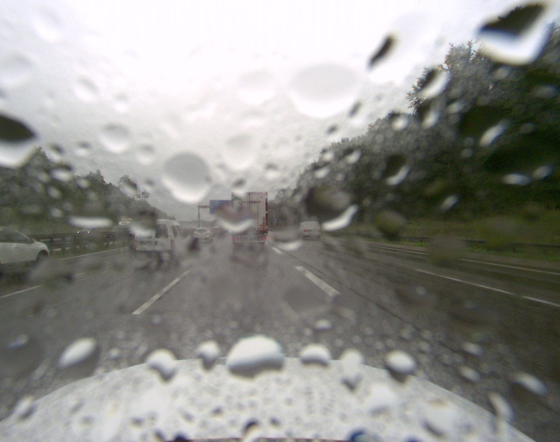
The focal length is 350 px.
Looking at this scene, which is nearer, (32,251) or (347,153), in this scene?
(32,251)

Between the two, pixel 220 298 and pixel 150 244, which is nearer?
pixel 220 298

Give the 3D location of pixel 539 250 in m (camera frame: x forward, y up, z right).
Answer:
(19.50, -1.50, 12.93)

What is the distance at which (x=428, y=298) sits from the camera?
7.67 metres

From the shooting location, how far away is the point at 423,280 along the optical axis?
10.0m

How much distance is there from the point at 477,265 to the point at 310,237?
24.1 meters

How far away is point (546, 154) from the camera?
29.1 m

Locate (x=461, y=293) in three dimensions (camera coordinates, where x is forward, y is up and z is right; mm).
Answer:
(8334, -1586, 3943)

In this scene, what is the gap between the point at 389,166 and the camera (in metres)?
57.1

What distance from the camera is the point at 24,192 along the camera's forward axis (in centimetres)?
7034

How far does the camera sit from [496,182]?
1246 inches

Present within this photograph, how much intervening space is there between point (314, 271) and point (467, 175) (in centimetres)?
3521

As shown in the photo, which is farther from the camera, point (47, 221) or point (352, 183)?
point (47, 221)

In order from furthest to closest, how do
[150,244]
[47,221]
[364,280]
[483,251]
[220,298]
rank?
[47,221]
[483,251]
[150,244]
[364,280]
[220,298]

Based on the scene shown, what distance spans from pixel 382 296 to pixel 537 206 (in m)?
25.8

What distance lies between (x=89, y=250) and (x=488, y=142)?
34.1m

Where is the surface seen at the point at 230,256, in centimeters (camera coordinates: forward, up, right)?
(2499, -250, -362)

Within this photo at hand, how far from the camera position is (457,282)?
32.3 ft

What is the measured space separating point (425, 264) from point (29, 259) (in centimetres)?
1411

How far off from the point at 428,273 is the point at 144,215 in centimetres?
1061

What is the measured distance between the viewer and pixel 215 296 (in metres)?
7.58

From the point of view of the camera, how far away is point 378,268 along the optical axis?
1279cm

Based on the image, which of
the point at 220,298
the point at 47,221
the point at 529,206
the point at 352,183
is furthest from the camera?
the point at 47,221
